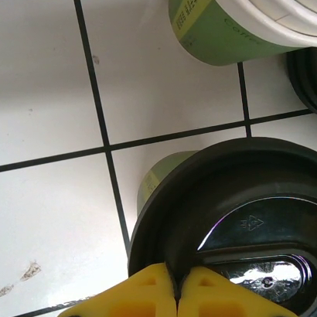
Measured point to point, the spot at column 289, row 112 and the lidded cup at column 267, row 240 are 6.1 in apart.
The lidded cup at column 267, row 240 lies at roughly 3.7 in from the camera.
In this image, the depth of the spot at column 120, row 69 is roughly 7.8 in.
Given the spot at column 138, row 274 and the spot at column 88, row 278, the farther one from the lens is the spot at column 88, row 278.
